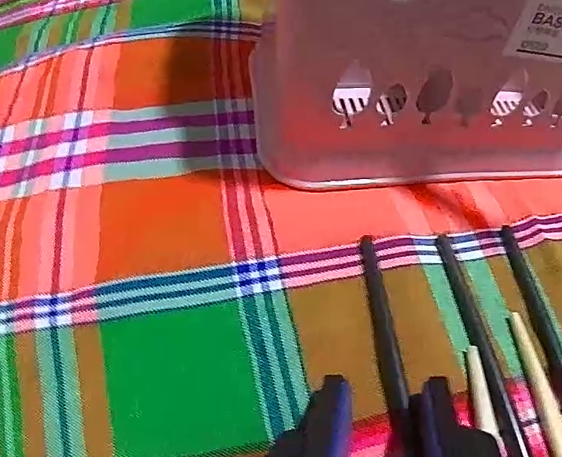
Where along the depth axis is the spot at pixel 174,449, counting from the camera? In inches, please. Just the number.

4.5

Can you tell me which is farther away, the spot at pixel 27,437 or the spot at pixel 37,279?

spot at pixel 37,279

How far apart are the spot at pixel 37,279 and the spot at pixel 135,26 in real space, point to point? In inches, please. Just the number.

5.5

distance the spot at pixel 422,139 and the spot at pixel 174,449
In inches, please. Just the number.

4.9

